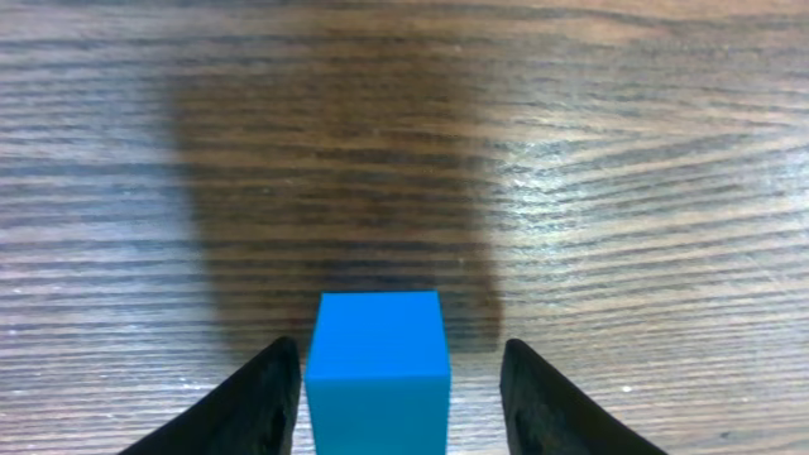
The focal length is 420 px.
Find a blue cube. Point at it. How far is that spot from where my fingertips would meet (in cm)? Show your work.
Where the fingertips would meet: at (404, 359), depth ≈ 9.9 cm
Blue cube: at (377, 365), depth ≈ 7.4 cm
Ahead = object depth - fingertip depth = 7.4 - 9.9 = -2.5 cm
Right of the fingertips ≈ -0.5 cm
Down from the fingertips ≈ -0.7 cm
Distance = √(ahead² + right² + down²) = √((-2.5)² + (-0.5)² + (-0.7)²) = 2.6 cm
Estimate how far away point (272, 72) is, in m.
0.07
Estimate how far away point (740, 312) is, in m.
0.10
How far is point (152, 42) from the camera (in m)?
0.07
